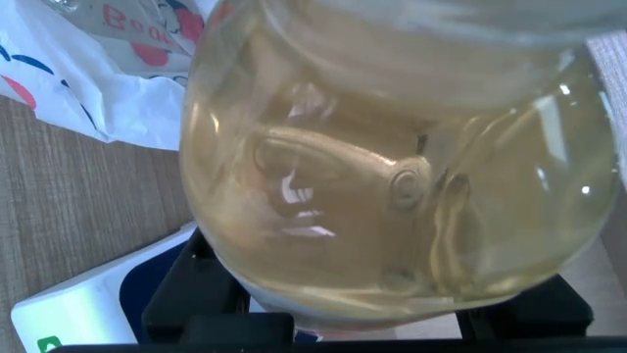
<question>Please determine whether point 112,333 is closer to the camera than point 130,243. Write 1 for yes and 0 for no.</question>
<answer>1</answer>
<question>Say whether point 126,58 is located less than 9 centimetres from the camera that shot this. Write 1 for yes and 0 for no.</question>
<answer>0</answer>
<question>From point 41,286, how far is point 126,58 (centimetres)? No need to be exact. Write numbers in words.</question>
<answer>fourteen centimetres</answer>
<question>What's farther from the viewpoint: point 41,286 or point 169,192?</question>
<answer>point 169,192</answer>
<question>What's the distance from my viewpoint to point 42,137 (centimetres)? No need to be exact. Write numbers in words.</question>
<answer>sixteen centimetres</answer>
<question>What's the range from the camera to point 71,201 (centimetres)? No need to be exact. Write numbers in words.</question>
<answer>sixteen centimetres</answer>
